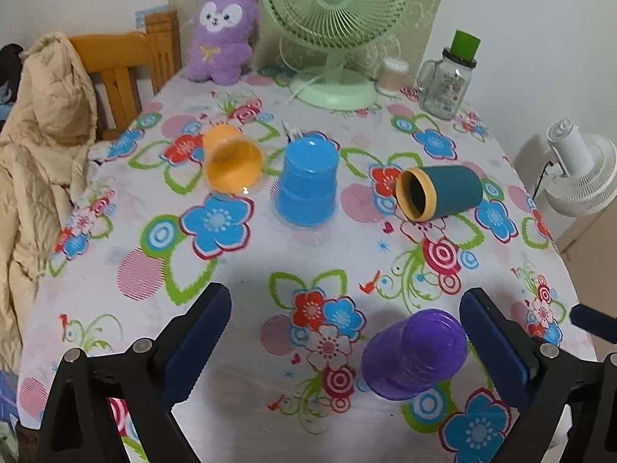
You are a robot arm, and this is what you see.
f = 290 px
**From the camera's view, which side of the purple plush toy at x=227, y=18 faces away from the purple cup at x=421, y=351, right or left, so a sideways reach there won't hit the purple cup at x=421, y=351?**
Left

**Because of the purple cup at x=421, y=351, which side of the frame is the risky lane, right or left?**
Right

**Of the statements the purple cup at x=421, y=351 is nearer or the orange cup at x=235, y=159 is nearer, regarding closeness to the lens, which one holds?**
The purple cup is nearer

**Suppose two grippers wait at opposite side edges of the image. Which one, right or left, has the shorter reach to the white fan at x=590, y=183?**
Right

**Does dragging the white fan at x=590, y=183 rightward take it away from the middle of the image?**
Yes

